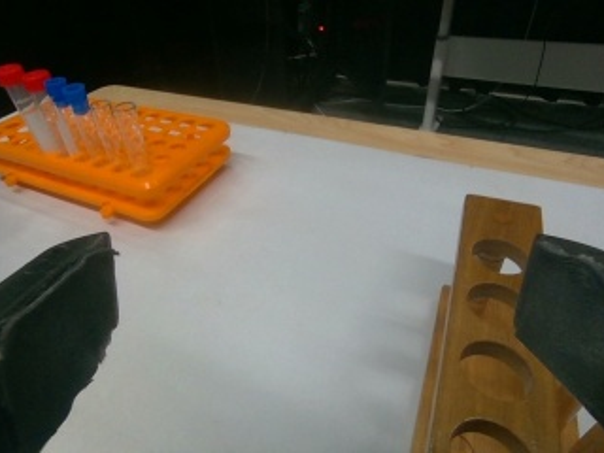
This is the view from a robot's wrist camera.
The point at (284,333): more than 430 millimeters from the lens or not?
no
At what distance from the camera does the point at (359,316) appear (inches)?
I'd estimate 10.5 inches.
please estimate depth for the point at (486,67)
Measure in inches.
The point at (486,67) sits about 61.6 inches away.
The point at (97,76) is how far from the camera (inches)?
I'd estimate 55.5 inches.
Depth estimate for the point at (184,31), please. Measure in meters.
1.509 meters from the camera.
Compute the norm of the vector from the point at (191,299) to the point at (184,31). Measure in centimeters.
I'd say 150.5 centimeters.
